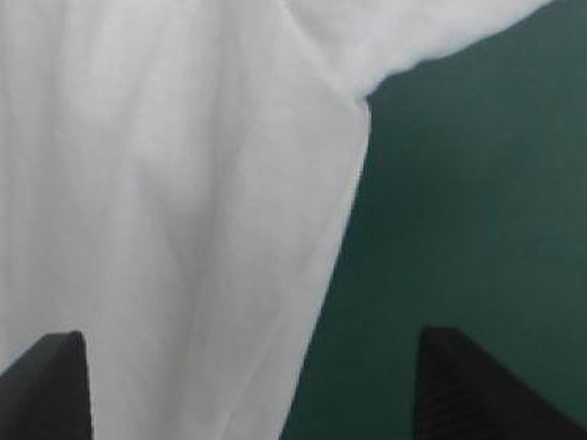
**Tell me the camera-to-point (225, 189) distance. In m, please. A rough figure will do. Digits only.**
0.17

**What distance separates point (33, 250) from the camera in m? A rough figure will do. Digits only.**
0.18

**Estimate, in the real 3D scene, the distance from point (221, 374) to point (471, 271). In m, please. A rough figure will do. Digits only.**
0.06

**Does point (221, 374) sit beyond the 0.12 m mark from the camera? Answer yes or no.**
Yes

